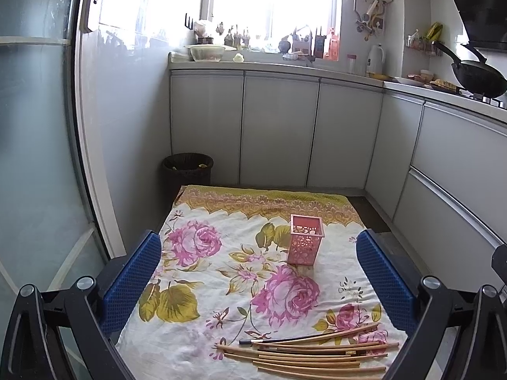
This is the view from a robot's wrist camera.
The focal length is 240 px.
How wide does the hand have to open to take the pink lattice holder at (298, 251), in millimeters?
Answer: 70 millimeters
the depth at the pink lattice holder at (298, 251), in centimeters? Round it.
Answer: 54 centimeters
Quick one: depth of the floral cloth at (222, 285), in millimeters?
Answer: 477 millimeters
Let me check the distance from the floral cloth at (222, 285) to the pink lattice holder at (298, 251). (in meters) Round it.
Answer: 0.19 meters
